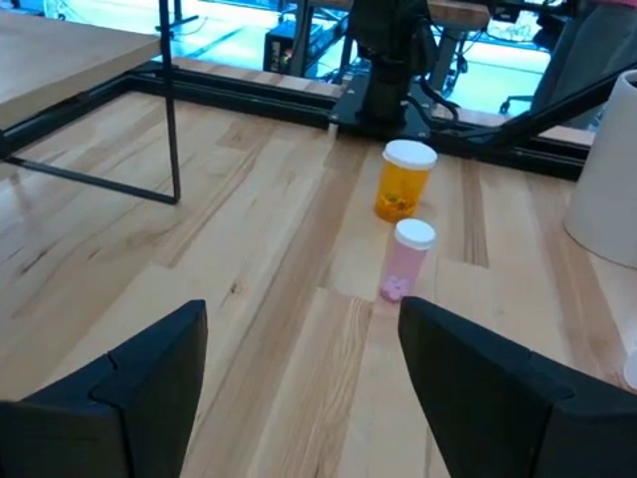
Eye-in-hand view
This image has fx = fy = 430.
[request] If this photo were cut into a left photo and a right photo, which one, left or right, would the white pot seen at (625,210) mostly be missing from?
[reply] left
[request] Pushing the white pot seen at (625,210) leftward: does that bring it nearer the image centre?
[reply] yes
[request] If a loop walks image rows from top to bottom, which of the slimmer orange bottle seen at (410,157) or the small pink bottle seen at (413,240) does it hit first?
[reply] the slimmer orange bottle
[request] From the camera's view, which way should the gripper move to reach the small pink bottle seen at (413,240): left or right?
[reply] right
